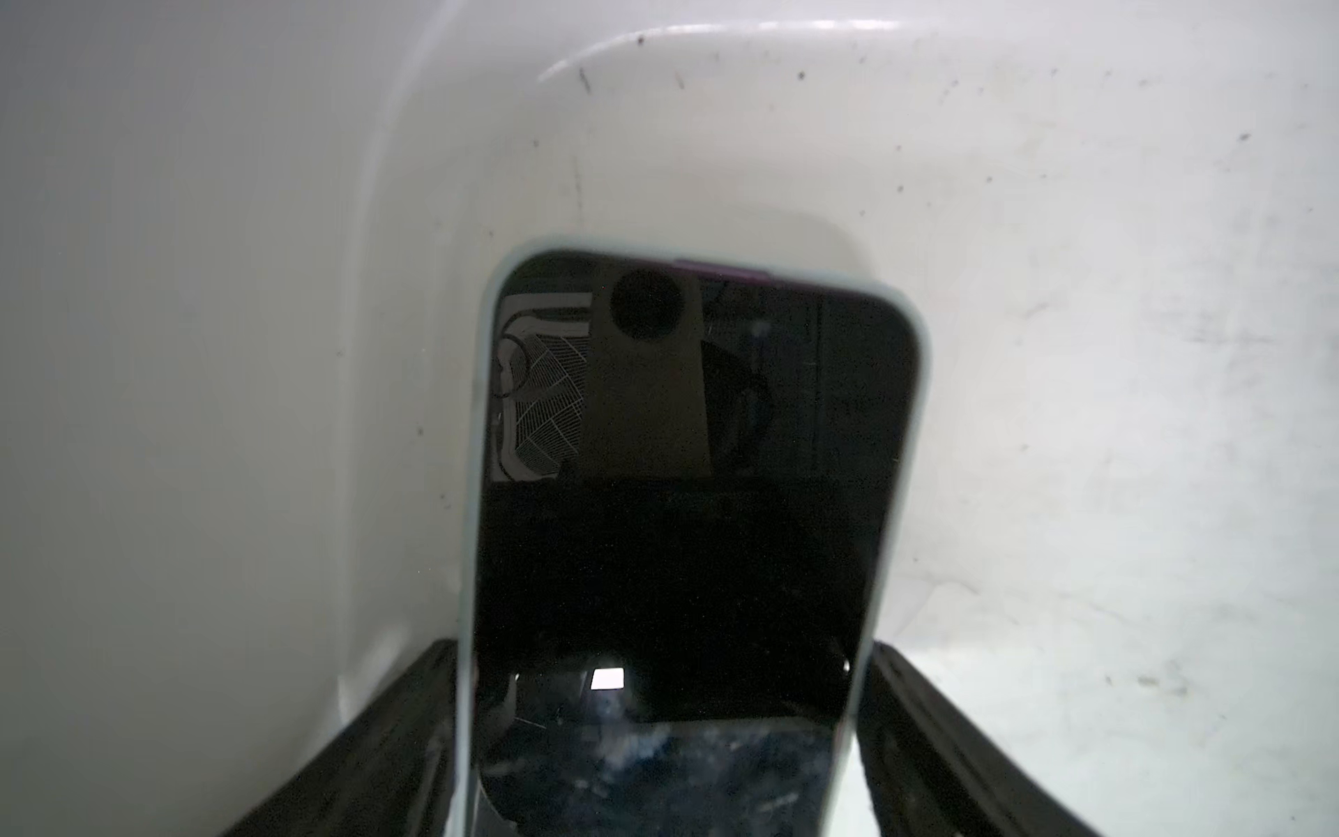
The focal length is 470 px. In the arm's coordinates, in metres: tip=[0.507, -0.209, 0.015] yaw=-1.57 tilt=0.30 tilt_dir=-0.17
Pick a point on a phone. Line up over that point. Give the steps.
Phone: pixel (667, 730)
Going straight down, the gripper lands at: (663, 670)
Error right in the picture ~ 0.000 m
Error up in the picture ~ 0.000 m
Picture right, in the arm's axes = (cos(yaw), sin(yaw)) = (cos(-1.57), sin(-1.57)) = (0.001, -1.000)
Picture up, in the arm's axes = (-sin(yaw), cos(yaw)) = (1.000, 0.001)
Move = error right * picture right + error up * picture up = 0.000 * (0.001, -1.000) + 0.000 * (1.000, 0.001) = (0.000, 0.000) m
Target = tip + move = (0.507, -0.209) + (0.000, 0.000) = (0.507, -0.209) m
Distance to move = sqrt(0.000**2 + 0.000**2) = 0.000 m
Lined up before the move (within 0.02 m)? 0.000 < 0.02, so yes
